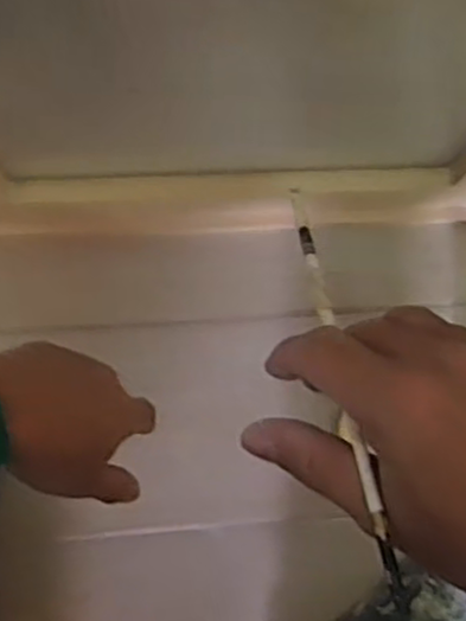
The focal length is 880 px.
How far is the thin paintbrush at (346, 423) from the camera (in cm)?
35.4
